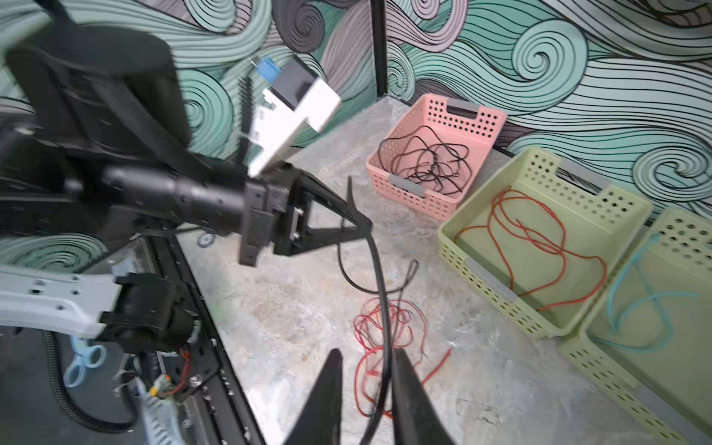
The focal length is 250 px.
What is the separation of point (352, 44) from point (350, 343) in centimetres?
72.9

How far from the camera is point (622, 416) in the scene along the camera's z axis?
325 mm

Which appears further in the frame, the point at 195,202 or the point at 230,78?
the point at 230,78

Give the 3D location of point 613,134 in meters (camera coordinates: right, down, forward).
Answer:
(0.470, -0.152, 0.476)

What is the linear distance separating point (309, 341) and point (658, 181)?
690 millimetres

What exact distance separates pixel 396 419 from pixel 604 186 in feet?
1.836

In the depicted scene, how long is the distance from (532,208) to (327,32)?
637 millimetres

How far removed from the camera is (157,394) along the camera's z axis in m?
0.381

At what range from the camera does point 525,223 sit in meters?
0.497

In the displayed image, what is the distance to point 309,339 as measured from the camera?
423 mm

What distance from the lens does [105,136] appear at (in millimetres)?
151

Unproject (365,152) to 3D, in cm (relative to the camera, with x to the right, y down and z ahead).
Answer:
(0.1, -16.8, 67.8)

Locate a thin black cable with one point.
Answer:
(379,277)

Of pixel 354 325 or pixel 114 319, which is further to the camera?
pixel 354 325

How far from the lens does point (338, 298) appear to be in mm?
457

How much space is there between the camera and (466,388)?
36.1cm

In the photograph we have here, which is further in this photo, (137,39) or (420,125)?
(420,125)

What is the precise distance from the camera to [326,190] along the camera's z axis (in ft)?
0.735
